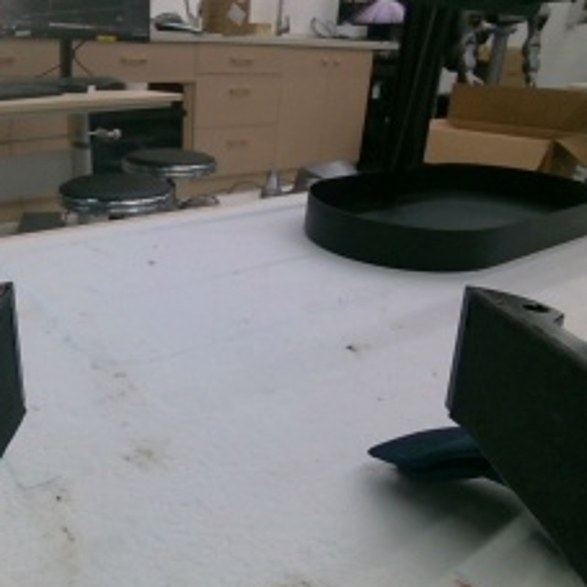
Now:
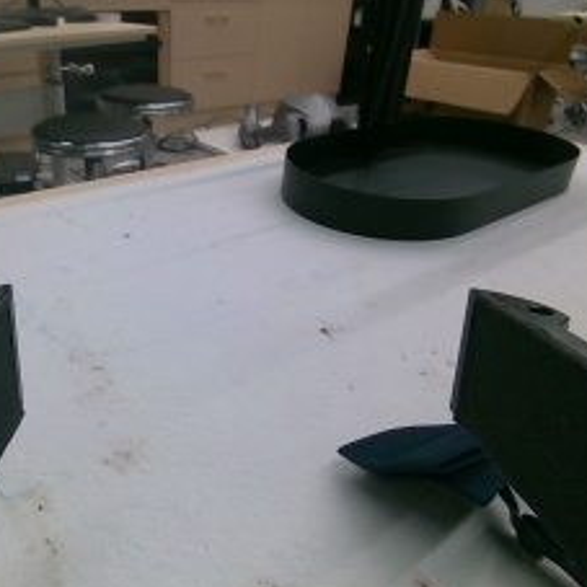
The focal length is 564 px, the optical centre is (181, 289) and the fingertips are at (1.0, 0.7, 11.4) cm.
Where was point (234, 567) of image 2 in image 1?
[260, 561]
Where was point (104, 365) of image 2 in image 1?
[127, 373]
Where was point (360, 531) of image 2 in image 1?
[395, 531]
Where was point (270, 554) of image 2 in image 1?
[298, 550]
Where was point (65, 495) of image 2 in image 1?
[85, 487]
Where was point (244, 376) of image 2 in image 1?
[269, 385]
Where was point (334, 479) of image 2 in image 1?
[365, 481]
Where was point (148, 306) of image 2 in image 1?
[172, 322]
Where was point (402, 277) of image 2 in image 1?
[428, 303]
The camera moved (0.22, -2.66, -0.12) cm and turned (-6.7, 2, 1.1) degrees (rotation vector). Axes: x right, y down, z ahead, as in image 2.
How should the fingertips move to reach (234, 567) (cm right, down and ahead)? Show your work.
Match in image 1: (260, 561)
Lens distortion: small
Without the rotation = (260, 561) rotated by (6.7, -2, -1.1) degrees = (241, 481)
Disparity in y = 481 - 567 = -86 px
Pixels from centre = 481 - 289 = 192 px
Depth = (focal length * move down - pixels from centre * move ahead) / disparity = (564 * (-2.66) - 192 * (-0.12)) / (-86) = (-1500.24 - (-23.04)) / (-86) = -1477.2 / (-86) = 17.2 cm
Right of the camera = (x - centre x) * depth / focal length = (234 - 181) * 17.2 / 564 = 1.6 cm
Down from the camera = (y - centre y) * depth / focal length = (567 - 289) * 17.2 / 564 = 8.5 cm
Offset = (right, down, depth) - fingertips = (1.6, 8.5, 17.2) - (1.0, 0.7, 11.4) = (0.6, 7.8, 5.8) cm
Between the fingers? no
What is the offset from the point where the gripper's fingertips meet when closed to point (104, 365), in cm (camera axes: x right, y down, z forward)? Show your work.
Match in image 1: (127, 373)
Lens distortion: small
Without the rotation = (127, 373) rotated by (6.7, -2, -1.1) degrees = (109, 308)
Disparity in y = 308 - 365 = -57 px
Pixels from centre = 308 - 289 = 19 px
Depth = (focal length * move down - pixels from centre * move ahead) / disparity = (564 * (-2.66) - 19 * (-0.12)) / (-57) = (-1500.24 - (-2.28)) / (-57) = -1497.96 / (-57) = 26.3 cm
Right of the camera = (x - centre x) * depth / focal length = (104 - 181) * 26.3 / 564 = -3.6 cm
Down from the camera = (y - centre y) * depth / focal length = (365 - 289) * 26.3 / 564 = 3.5 cm
Offset = (right, down, depth) - fingertips = (-3.6, 3.5, 26.3) - (1.0, 0.7, 11.4) = (-4.6, 2.8, 14.9) cm
Between the fingers? no
